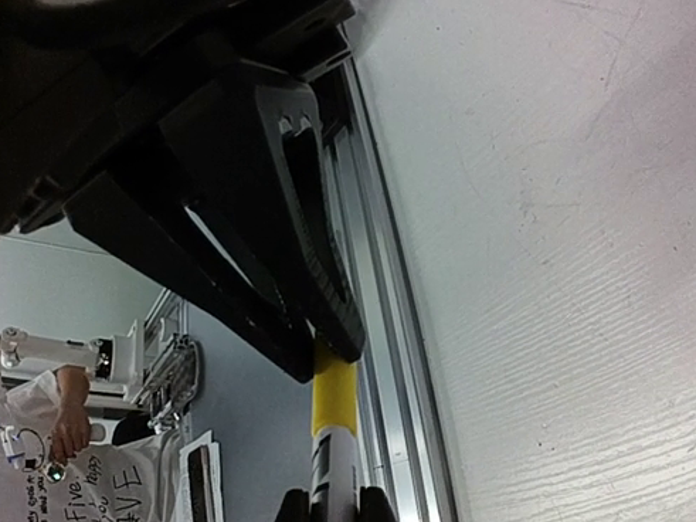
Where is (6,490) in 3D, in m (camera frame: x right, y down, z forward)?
(-0.688, 0.465, 0.747)

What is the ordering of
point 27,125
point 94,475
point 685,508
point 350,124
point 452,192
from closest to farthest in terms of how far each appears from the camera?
point 27,125 → point 685,508 → point 452,192 → point 350,124 → point 94,475

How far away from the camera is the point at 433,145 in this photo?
36.0 centimetres

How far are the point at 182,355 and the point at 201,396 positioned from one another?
3.99 inches

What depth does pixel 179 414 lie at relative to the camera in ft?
2.47

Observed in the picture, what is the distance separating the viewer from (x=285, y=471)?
448 mm

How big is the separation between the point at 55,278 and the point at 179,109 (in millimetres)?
2097

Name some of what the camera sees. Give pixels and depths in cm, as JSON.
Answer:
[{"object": "cap", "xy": [332, 397], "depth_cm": 11.8}, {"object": "white barrel", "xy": [335, 478], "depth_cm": 9.6}]

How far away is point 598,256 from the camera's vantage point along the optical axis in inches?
9.16

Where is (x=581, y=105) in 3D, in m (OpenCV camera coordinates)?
(0.136, -0.089, 0.252)

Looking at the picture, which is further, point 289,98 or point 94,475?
point 94,475

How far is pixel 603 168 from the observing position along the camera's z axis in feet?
0.78

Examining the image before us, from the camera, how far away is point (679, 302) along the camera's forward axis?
19.1cm

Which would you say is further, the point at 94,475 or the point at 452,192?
the point at 94,475

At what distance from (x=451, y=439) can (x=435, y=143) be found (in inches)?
8.34

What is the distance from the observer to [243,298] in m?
0.12

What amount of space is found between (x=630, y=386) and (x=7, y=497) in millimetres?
1065

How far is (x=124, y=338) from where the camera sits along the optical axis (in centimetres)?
100.5
